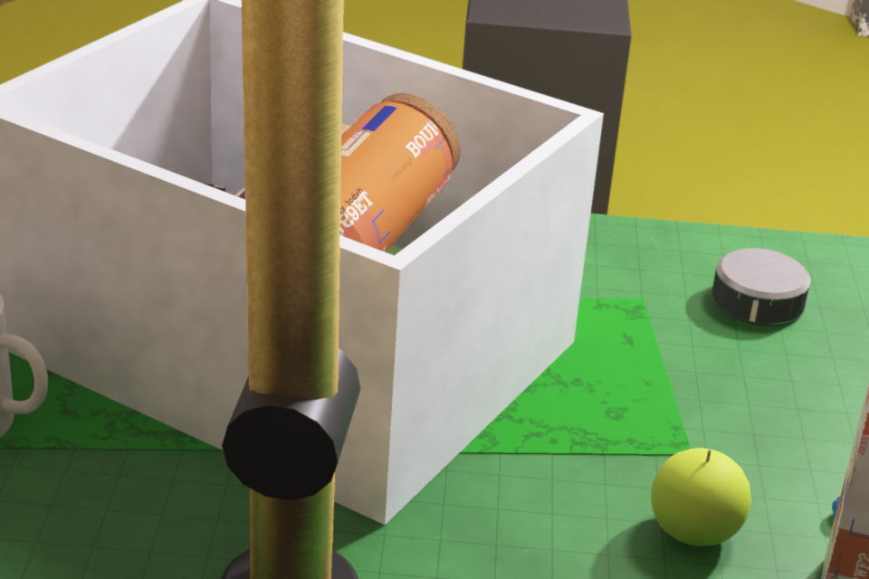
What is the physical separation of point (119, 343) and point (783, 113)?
283.0 centimetres

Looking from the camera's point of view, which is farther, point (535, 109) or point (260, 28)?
point (535, 109)

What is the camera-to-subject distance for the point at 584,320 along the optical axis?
144.7cm

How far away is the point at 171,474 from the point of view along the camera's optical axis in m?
1.232

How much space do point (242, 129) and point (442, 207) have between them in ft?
0.713

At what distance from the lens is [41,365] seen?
3.997ft

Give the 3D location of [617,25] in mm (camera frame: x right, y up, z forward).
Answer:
(321, 463, 2855)

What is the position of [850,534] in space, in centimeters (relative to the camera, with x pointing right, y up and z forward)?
(27.9, -16.4, 109.1)

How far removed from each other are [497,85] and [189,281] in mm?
314

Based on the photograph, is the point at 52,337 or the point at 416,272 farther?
the point at 52,337

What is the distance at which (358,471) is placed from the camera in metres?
1.186

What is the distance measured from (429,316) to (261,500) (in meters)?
0.195

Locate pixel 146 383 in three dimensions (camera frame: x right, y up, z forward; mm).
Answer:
(-225, -73, 1273)

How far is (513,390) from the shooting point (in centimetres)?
133.1

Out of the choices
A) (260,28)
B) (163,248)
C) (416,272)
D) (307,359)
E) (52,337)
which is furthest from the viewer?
(52,337)

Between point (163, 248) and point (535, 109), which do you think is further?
point (535, 109)

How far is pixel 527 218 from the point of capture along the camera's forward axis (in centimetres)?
123.7

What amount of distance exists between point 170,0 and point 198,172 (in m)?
2.784

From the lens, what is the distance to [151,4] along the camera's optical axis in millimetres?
4166

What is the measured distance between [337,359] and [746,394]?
0.499 meters

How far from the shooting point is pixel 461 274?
45.90 inches

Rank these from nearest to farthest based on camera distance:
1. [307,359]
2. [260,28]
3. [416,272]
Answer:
1. [260,28]
2. [307,359]
3. [416,272]

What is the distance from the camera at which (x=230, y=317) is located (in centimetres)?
118.8
